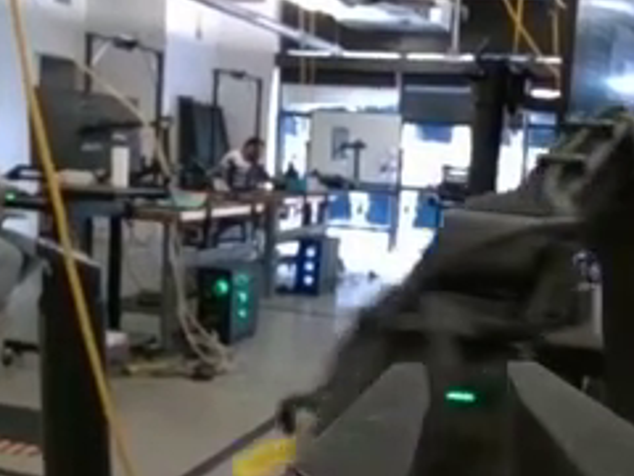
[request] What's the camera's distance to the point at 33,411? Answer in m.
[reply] 3.669
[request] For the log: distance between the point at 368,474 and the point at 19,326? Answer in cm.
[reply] 475.6
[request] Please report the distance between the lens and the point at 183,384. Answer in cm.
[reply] 402.0
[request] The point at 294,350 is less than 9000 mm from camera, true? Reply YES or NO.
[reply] YES.
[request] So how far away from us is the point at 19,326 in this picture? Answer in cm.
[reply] 455.4
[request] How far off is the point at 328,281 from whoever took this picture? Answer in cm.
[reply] 557.7
